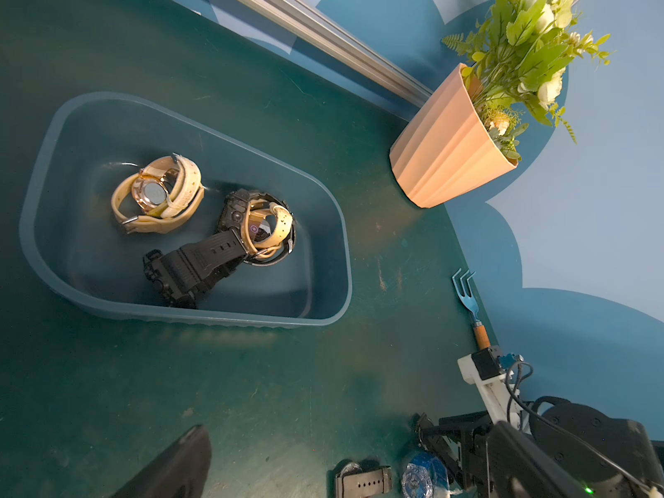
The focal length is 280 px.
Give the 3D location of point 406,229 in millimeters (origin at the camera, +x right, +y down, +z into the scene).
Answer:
(143, -33, 523)

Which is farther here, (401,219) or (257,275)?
(401,219)

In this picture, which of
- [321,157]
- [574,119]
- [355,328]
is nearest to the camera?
[355,328]

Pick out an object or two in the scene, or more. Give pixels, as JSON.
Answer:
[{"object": "storage box", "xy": [223, 321]}]

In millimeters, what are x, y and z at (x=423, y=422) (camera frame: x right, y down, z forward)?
(126, 222, 362)

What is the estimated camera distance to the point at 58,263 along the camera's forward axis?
0.677 feet

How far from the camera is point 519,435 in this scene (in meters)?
0.08

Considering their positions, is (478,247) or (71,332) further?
(478,247)

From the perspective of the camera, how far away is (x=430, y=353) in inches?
17.16

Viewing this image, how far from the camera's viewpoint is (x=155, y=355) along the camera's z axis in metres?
0.23

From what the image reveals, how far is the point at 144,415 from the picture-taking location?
0.21m

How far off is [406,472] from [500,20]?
0.63m

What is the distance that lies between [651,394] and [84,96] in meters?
0.88

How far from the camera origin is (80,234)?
0.23 m

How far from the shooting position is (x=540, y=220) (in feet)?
1.90

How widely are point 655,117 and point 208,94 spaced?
72.2cm

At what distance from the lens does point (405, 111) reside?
2.168ft

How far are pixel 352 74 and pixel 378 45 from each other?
0.224 ft
